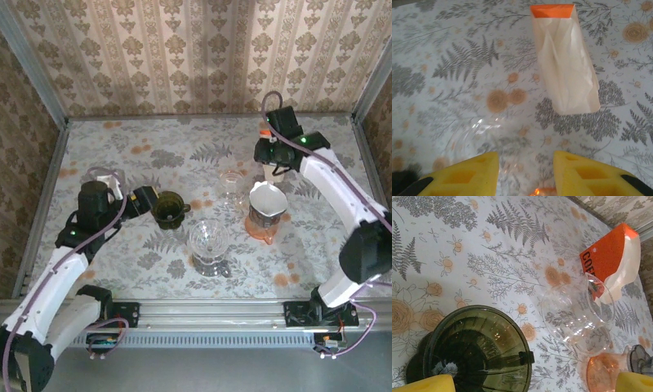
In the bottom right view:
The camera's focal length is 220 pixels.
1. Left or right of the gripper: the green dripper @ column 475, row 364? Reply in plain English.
Compared with the jaws, the green dripper @ column 475, row 364 is off to the left.
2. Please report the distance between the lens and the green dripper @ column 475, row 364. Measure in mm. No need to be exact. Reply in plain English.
As far as I can tell, the green dripper @ column 475, row 364 is 256 millimetres from the camera.
